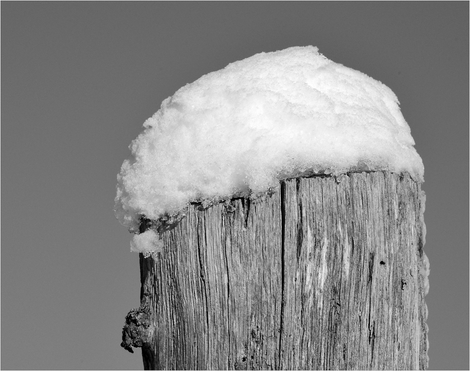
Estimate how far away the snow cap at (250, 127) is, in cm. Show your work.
Edge pixels: (117, 177), (407, 123)
True span ≈ 16.7 cm
Apparent span = √((407 - 117)² + (177 - 123)²) = 295 px
Focal length ≈ 2830 px
Depth = focal length × true span / apparent span = 2830 × 16.7 / 295 = 160.2 cm
